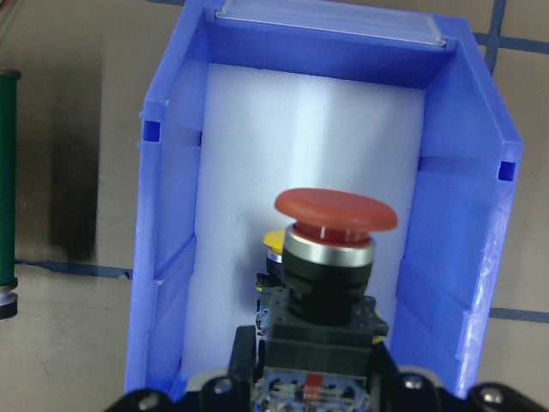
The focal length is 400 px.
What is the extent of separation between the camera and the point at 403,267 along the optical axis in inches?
12.74

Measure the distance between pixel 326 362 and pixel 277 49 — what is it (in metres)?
0.23

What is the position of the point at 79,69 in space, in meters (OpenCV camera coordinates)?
(-0.168, -0.113, 0.331)

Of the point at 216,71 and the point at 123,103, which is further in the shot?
the point at 123,103

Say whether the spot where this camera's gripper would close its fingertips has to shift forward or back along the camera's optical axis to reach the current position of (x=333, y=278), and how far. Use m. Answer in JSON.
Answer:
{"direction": "back", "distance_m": 0.035}

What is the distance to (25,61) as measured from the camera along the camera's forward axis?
0.33 meters

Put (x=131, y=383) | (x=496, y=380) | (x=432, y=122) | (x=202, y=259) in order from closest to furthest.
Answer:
(x=131, y=383)
(x=432, y=122)
(x=202, y=259)
(x=496, y=380)

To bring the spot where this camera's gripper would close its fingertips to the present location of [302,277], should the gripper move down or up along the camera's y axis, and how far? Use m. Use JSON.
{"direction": "up", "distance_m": 0.036}

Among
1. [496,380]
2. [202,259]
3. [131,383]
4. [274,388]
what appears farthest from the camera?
[496,380]

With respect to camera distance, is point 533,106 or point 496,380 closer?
point 533,106

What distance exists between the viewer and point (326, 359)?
12.5cm

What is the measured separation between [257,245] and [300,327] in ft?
0.66

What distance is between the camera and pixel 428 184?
298mm

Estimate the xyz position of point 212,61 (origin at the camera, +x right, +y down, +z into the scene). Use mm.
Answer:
(-52, -109, 304)

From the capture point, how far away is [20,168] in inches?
13.39

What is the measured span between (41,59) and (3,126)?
90 mm

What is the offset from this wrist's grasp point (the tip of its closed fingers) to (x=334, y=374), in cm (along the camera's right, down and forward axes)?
(0.7, -0.5, -3.3)

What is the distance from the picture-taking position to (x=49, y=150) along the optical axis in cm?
33.9

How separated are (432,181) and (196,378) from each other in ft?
0.77

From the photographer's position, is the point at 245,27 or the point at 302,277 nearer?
the point at 302,277

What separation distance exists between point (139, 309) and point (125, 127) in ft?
0.59

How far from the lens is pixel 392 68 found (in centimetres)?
29.4

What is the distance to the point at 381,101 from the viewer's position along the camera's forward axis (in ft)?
1.03

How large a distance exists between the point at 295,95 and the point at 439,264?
164mm

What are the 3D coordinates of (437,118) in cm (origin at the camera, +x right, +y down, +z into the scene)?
(11.7, -6.3, 29.2)

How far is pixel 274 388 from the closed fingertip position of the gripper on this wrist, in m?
0.05

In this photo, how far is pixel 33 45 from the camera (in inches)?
12.92
